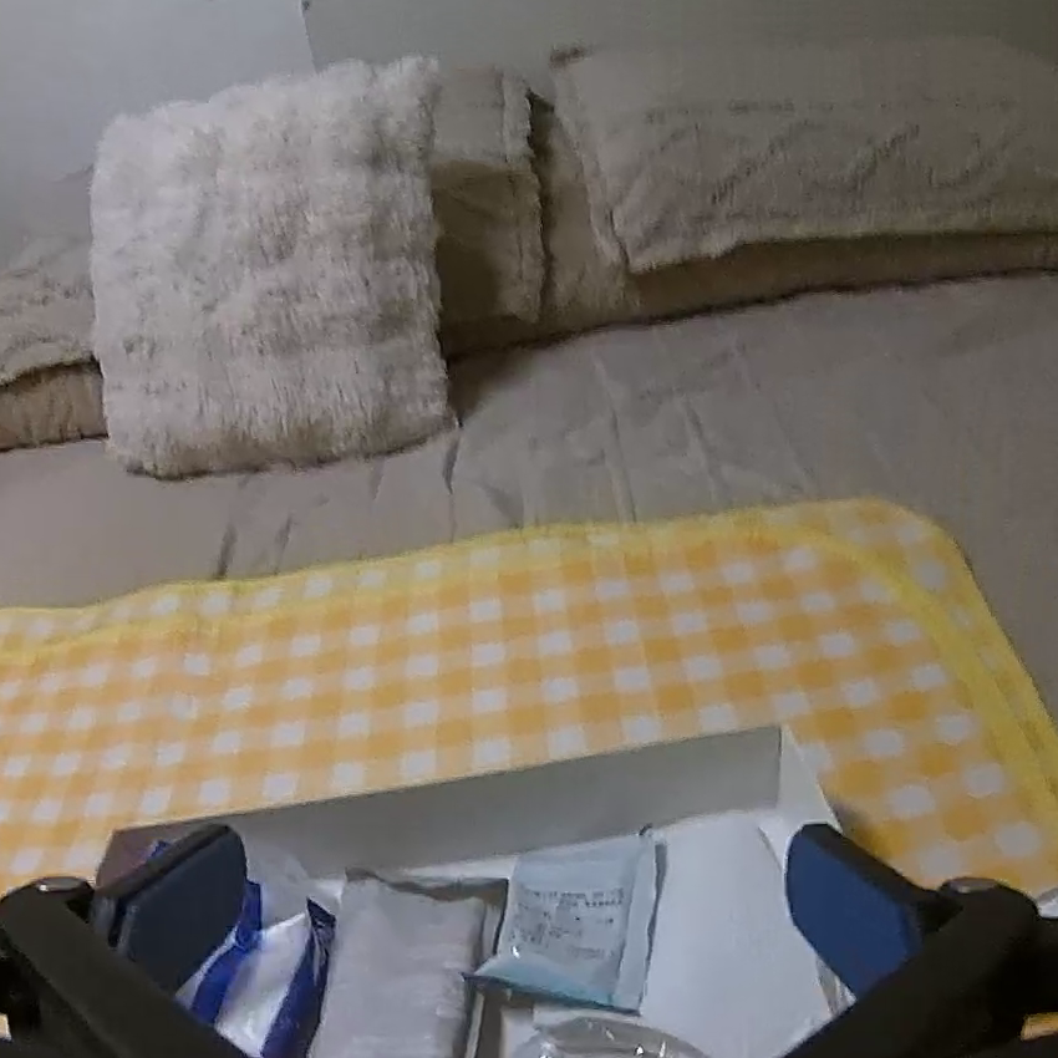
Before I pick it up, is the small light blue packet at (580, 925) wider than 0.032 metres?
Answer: yes
